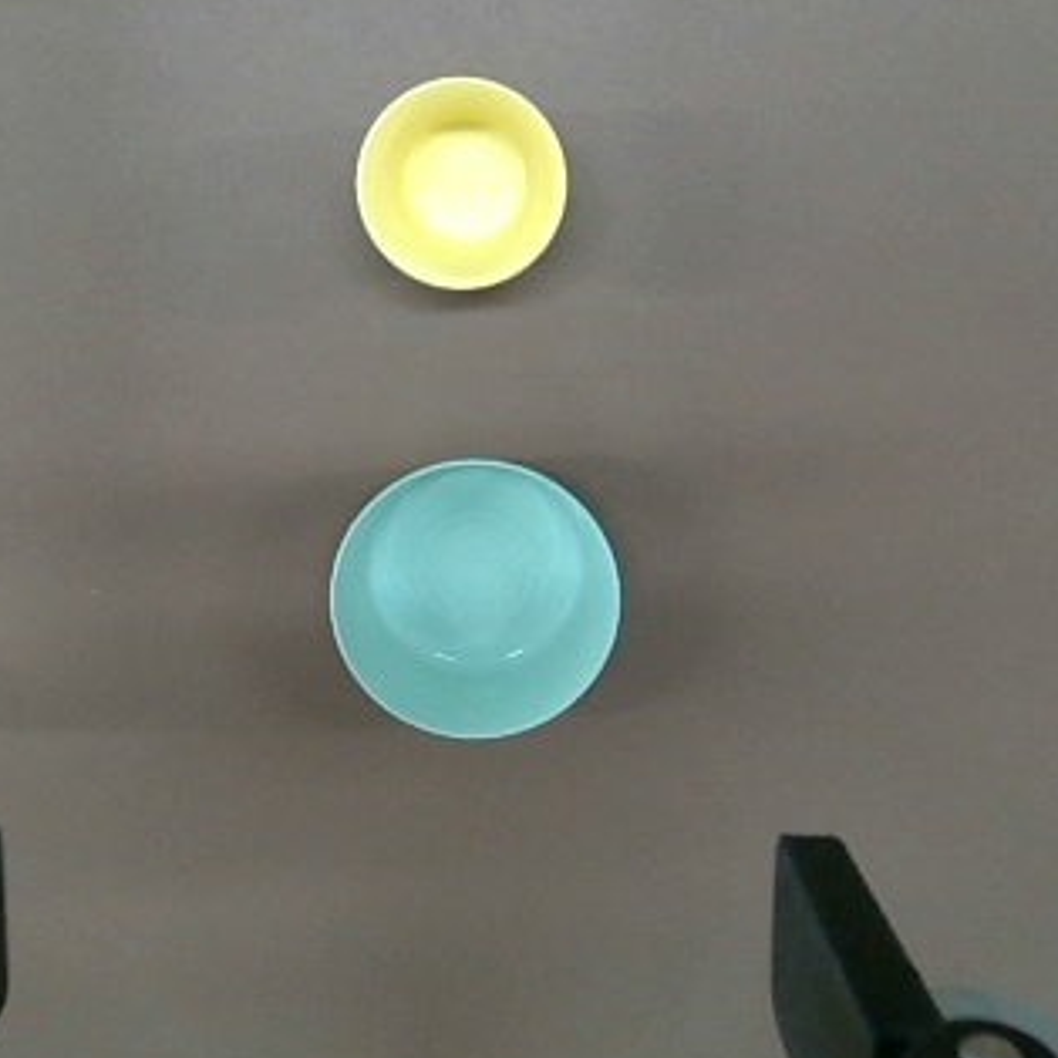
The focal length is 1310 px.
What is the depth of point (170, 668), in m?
0.59
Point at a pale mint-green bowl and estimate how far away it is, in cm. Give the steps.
Location: (473, 574)
Opposite edges: (331, 598), (618, 598)
Apparent span = 618 − 331 = 287 px
Physical span ≈ 12.4 cm
Distance from the camera = focal length × physical span / apparent span = 1310 × 12.4 / 287 = 56.6 cm
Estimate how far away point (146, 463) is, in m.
0.57
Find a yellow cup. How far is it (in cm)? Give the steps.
Location: (456, 163)
Opposite edges: (461, 79), (461, 288)
Apparent span = 288 − 79 = 209 px
Physical span ≈ 8.5 cm
Distance from the camera = focal length × physical span / apparent span = 1310 × 8.5 / 209 = 53.3 cm
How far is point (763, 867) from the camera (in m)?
0.61
